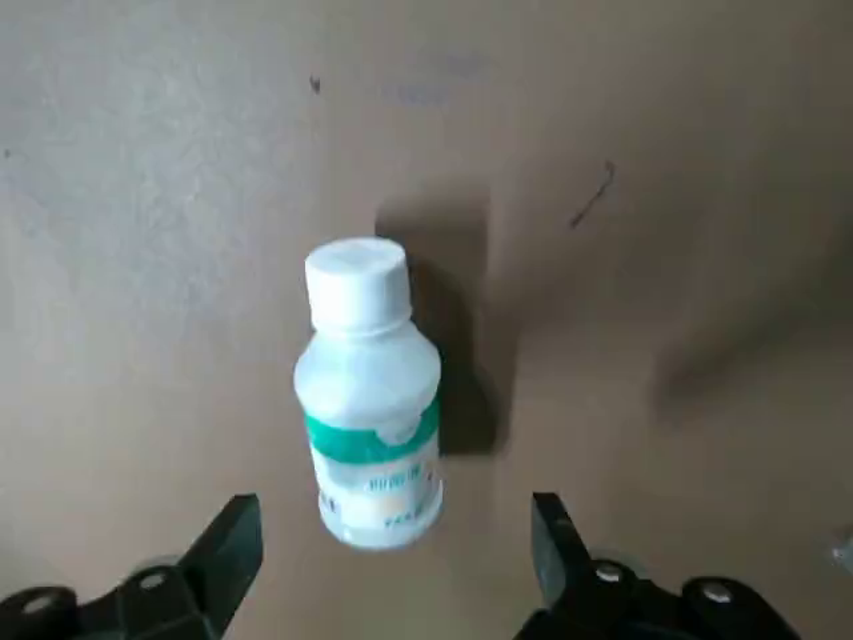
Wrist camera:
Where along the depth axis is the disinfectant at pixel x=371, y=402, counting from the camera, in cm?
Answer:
Looks like 14.8 centimeters.
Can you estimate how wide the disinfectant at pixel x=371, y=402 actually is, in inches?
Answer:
It measures about 1.7 inches.
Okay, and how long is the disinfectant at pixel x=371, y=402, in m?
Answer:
I'd put the disinfectant at pixel x=371, y=402 at 0.104 meters.
